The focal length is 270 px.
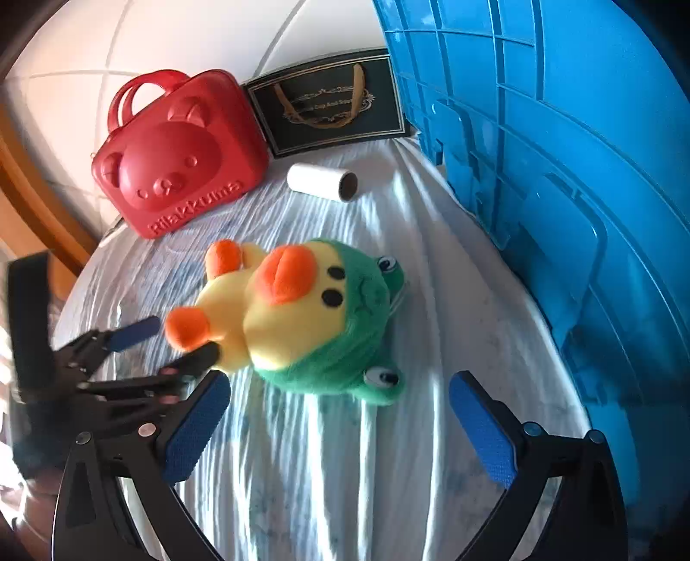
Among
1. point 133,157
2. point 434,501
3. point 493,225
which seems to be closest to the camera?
point 434,501

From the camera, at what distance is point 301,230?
1.098 feet

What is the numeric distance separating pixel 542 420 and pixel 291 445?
20.7cm

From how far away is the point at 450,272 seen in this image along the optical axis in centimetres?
23.9

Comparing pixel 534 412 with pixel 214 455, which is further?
pixel 214 455

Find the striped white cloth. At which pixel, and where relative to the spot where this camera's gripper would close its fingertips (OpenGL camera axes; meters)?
(324,475), offset (-0.013, -0.105, -0.043)

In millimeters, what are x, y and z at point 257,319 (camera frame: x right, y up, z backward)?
(-54, -17, -167)

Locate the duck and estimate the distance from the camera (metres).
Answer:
(293, 311), 0.164 metres

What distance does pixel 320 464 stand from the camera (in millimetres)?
178

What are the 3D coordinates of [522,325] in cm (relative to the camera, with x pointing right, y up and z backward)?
(16.0, -2.7, -19.1)

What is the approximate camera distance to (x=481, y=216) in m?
0.250

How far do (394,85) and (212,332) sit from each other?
463mm

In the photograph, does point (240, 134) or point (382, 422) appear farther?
point (240, 134)

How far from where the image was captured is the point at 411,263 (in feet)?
0.845

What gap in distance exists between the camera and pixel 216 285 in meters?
0.186

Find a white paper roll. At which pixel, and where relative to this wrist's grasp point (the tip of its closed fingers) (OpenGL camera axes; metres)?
(321, 181), offset (-0.025, 0.187, -0.206)

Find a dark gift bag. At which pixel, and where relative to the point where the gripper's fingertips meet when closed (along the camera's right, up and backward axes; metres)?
(332, 108), offset (-0.013, 0.374, -0.270)

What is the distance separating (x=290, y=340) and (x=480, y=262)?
0.643ft

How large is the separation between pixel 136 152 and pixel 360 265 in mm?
407

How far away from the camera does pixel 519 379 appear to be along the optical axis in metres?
0.170

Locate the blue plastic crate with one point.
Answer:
[561,173]

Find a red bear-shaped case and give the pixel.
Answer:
(173,164)

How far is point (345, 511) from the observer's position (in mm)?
153
